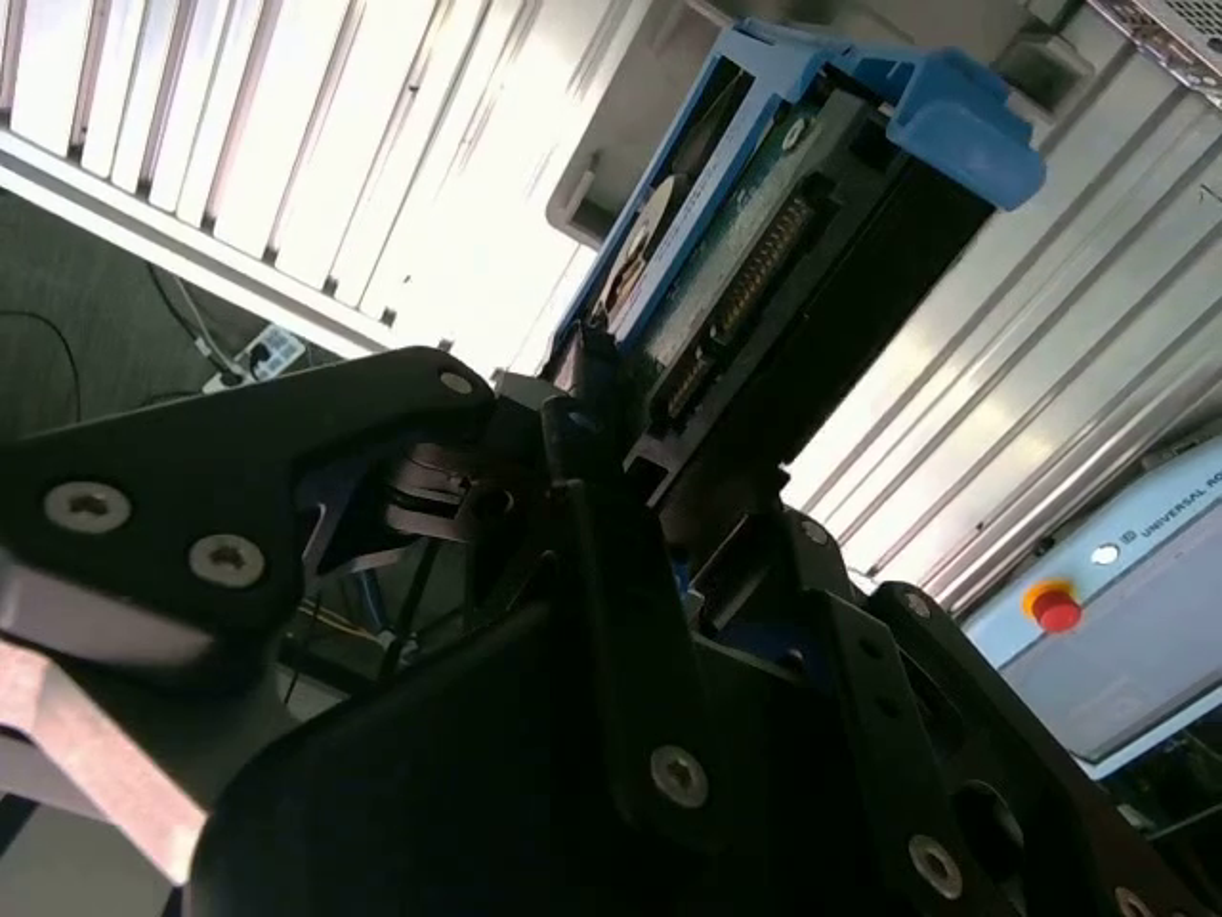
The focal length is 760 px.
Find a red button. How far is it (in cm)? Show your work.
Pixel: (1054, 610)
Edges: (1039, 595), (1072, 627)
Apparent size = sqrt((1072 - 1039)**2 + (627 - 595)**2) = 46 px
Physical size ~ 3.1 cm
Distance from the camera = focal length * physical size / apparent size = 760 * 3.1 / 46 = 51.2 cm
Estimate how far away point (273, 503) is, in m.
0.076
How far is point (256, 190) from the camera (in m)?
0.449
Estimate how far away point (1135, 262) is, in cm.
44.9
